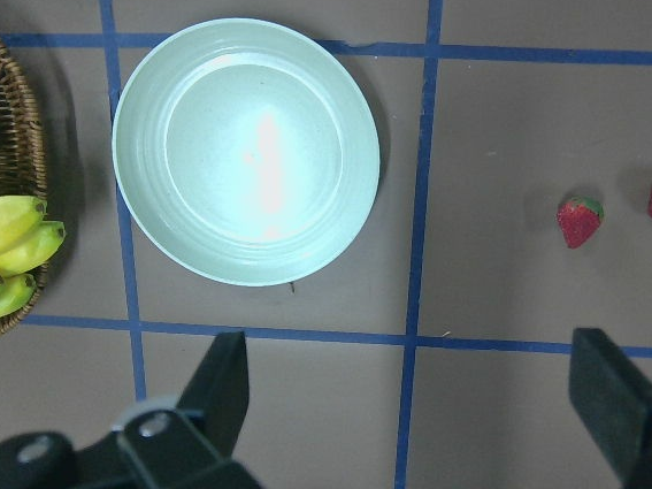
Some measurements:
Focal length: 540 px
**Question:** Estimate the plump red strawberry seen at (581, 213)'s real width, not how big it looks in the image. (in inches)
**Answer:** Maybe 1.3 inches.

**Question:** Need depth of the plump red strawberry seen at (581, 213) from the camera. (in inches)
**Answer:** The plump red strawberry seen at (581, 213) sits about 15.5 inches away.

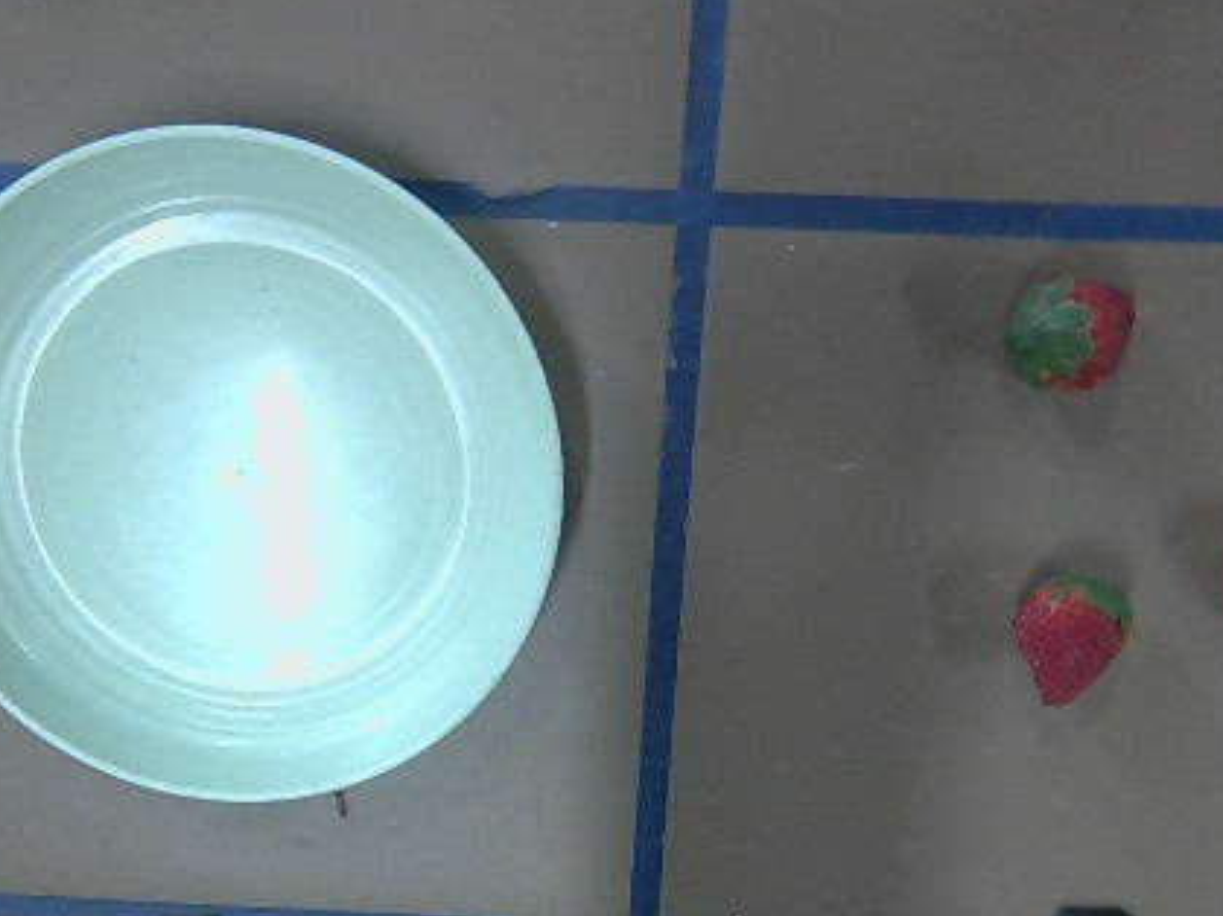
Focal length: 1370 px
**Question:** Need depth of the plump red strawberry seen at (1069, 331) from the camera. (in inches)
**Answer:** The plump red strawberry seen at (1069, 331) sits about 14.6 inches away.

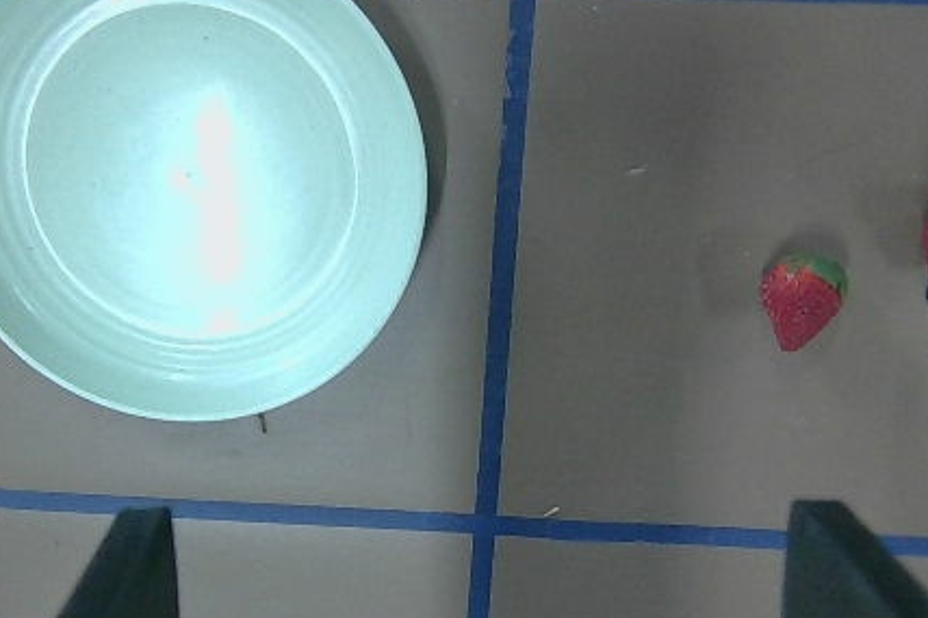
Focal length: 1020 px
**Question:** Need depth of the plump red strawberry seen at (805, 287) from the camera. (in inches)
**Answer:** The plump red strawberry seen at (805, 287) sits about 15.6 inches away.

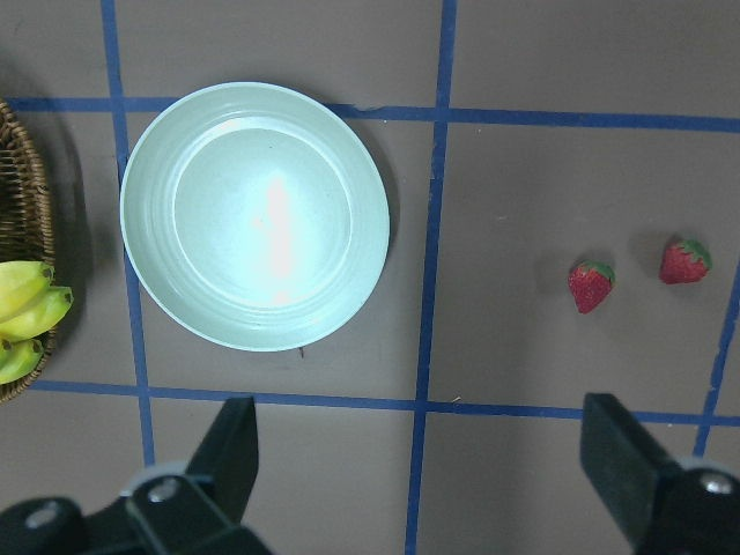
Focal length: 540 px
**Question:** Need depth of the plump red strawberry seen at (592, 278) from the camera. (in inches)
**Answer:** The plump red strawberry seen at (592, 278) sits about 15.5 inches away.

